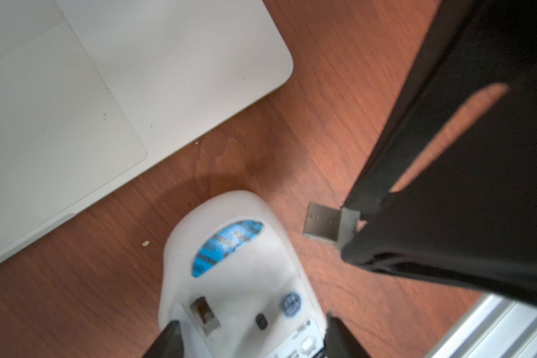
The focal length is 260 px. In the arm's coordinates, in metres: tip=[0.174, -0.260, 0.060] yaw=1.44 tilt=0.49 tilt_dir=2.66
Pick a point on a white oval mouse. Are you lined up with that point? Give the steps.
White oval mouse: pixel (238, 293)
Where the gripper would land: (252, 312)
Gap right in the image: about -0.006 m
Gap up in the image: about 0.008 m
Image right, in the arm's axes = (cos(yaw), sin(yaw)) = (cos(1.44), sin(1.44)) = (0.130, 0.991)
Image up, in the arm's axes = (-sin(yaw), cos(yaw)) = (-0.991, 0.130)
Move = gap right * image right + gap up * image up = -0.006 * (0.130, 0.991) + 0.008 * (-0.991, 0.130) = (-0.009, -0.005) m
Target = tip + move = (0.174, -0.260) + (-0.009, -0.005) = (0.165, -0.265) m
Length of the move = sqrt((-0.009)^2 + (-0.005)^2) = 0.010 m
Lined up (within 0.02 m)? 0.010 < 0.02, so yes
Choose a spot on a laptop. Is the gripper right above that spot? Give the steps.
Laptop: pixel (61, 73)
Where the gripper would land: (252, 312)
Gap right in the image: about -0.083 m
Gap up in the image: about 0.096 m
Image right, in the arm's axes = (cos(yaw), sin(yaw)) = (cos(1.44), sin(1.44)) = (0.130, 0.991)
Image up, in the arm's axes = (-sin(yaw), cos(yaw)) = (-0.991, 0.130)
Move = gap right * image right + gap up * image up = -0.083 * (0.130, 0.991) + 0.096 * (-0.991, 0.130) = (-0.106, -0.070) m
Target = tip + move = (0.174, -0.260) + (-0.106, -0.070) = (0.068, -0.330) m
Length of the move = sqrt((-0.106)^2 + (-0.070)^2) = 0.127 m
Lined up (within 0.02 m)? 0.127 >= 0.02, so no
